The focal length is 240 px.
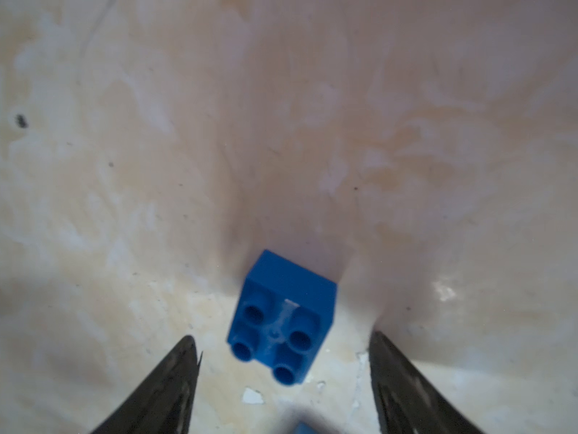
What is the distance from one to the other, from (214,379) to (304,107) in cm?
13.6

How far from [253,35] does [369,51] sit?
3.7 cm

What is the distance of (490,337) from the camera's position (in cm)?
8.7

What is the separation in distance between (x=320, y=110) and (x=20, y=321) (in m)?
0.250

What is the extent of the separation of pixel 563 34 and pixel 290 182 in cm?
7.7

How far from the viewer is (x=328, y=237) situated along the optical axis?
0.091 meters

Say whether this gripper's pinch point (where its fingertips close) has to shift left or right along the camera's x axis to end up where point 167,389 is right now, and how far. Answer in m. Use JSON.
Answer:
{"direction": "left", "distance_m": 0.033}

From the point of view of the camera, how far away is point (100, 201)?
0.379 feet

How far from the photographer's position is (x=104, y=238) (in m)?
0.123

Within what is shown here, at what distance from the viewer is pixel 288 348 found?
0.278ft

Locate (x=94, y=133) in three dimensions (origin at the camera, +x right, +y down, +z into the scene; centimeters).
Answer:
(-8.7, -3.4, 10.4)

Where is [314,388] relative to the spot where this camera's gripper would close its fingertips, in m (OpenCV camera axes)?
(0.014, 0.027, 0.020)

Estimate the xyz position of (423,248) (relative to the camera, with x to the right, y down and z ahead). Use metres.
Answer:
(0.045, 0.010, 0.083)

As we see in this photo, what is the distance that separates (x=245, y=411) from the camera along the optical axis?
13.5 centimetres

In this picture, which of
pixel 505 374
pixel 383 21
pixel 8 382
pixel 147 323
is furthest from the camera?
pixel 8 382

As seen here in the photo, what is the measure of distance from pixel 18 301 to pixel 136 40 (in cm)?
19.4

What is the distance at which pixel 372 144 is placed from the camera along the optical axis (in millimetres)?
77

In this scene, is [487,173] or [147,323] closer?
[487,173]

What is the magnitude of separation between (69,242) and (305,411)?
15.0 cm

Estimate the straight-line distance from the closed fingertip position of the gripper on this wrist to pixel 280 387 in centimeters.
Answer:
3.9

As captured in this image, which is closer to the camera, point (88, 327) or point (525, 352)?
point (525, 352)

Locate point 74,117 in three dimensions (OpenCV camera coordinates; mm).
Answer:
(-96, -41, 104)

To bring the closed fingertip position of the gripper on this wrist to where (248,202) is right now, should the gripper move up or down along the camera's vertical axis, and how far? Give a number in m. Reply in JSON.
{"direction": "up", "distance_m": 0.053}

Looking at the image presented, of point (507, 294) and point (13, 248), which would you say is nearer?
point (507, 294)

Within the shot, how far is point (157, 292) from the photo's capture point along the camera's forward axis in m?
0.124

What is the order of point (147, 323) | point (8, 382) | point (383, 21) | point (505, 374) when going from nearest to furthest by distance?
point (383, 21) → point (505, 374) → point (147, 323) → point (8, 382)

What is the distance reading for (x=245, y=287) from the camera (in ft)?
0.285
